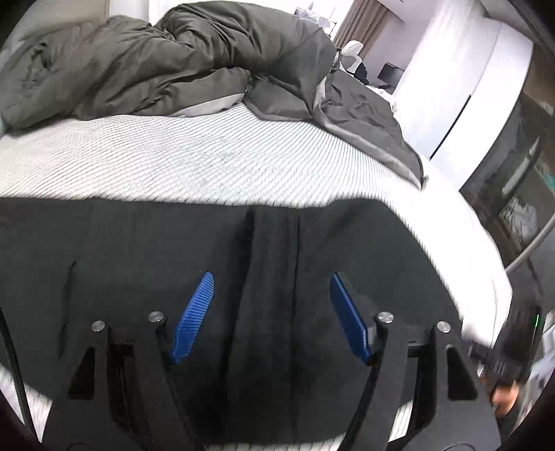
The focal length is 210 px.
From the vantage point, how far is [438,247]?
43.0 centimetres

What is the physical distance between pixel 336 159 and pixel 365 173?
93 mm

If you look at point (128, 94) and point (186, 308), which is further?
point (128, 94)

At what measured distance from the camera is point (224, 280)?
0.201 metres

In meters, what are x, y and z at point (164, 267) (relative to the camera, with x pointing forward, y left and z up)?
(0.186, 0.105, -0.047)

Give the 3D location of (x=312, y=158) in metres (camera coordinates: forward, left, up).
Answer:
(0.479, -0.092, 0.140)

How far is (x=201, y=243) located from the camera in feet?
0.725

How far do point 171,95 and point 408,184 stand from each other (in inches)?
29.51

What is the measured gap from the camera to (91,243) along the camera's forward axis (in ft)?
0.536

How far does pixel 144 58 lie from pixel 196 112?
0.196 metres

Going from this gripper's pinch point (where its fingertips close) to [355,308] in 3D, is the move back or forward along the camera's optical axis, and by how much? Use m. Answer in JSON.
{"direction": "back", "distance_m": 0.048}

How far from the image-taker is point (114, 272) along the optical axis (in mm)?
156

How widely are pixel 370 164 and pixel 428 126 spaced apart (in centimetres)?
201.9

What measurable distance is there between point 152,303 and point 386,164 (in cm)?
73.7

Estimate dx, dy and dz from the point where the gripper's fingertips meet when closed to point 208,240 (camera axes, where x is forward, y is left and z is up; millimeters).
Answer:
(97, 70, 11)

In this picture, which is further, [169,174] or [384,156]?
[384,156]

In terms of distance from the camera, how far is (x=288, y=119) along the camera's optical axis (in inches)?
22.98

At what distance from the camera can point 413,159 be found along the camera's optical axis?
2.247 ft

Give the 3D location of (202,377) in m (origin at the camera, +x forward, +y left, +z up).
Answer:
(0.124, 0.054, -0.121)

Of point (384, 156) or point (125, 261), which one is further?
point (384, 156)

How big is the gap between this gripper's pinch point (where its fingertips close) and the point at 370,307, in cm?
6.5

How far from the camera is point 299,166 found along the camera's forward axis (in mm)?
436

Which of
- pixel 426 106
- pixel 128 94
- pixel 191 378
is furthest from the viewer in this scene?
pixel 426 106

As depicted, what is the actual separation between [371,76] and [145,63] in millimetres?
4536

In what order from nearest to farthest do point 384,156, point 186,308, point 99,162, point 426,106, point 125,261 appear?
point 186,308, point 125,261, point 99,162, point 384,156, point 426,106

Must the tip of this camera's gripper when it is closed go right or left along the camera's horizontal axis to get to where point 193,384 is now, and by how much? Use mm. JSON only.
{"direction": "left", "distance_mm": 59}

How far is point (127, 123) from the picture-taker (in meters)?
0.346
